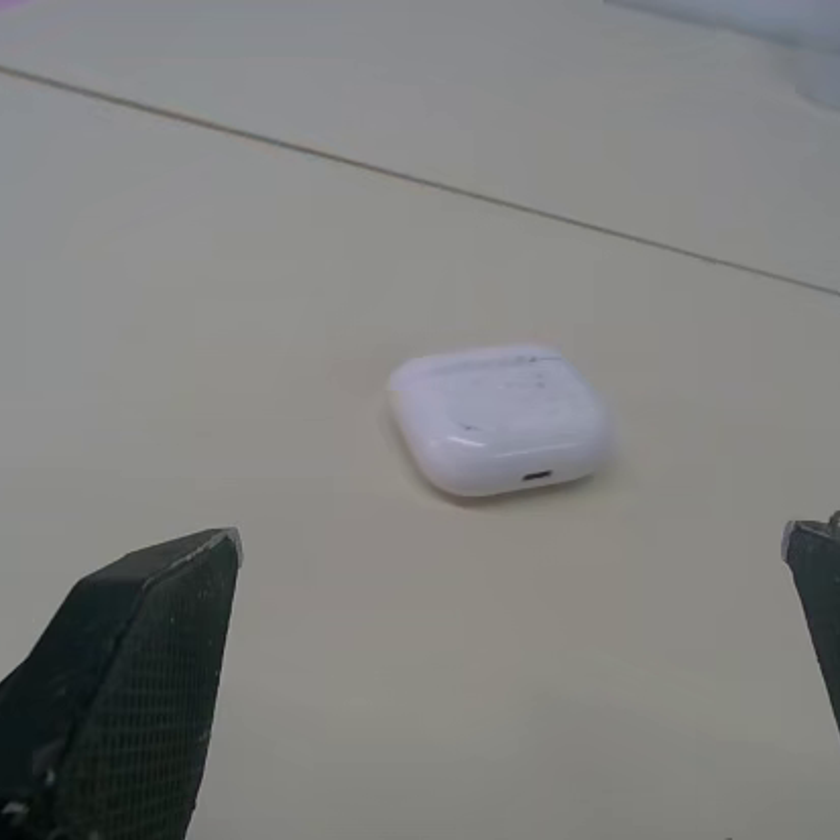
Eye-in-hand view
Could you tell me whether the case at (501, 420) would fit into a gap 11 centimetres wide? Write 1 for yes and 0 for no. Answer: 1
